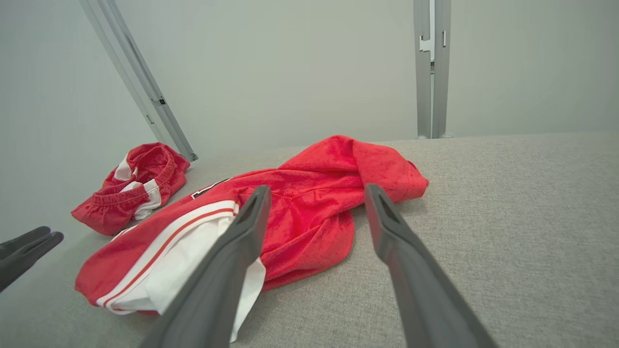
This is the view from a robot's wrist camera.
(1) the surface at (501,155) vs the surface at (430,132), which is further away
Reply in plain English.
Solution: My answer is the surface at (430,132).
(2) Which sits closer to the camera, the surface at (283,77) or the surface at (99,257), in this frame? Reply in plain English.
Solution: The surface at (99,257), by the look of it.
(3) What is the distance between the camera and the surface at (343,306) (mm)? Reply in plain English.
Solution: 197 mm.
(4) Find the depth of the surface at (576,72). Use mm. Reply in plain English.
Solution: About 496 mm.
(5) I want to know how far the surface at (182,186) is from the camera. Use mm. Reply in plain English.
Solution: Roughly 483 mm from the viewpoint.
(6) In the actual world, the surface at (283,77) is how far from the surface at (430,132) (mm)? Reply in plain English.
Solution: Looks like 477 mm.
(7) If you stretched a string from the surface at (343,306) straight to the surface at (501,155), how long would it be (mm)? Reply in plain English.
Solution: 291 mm
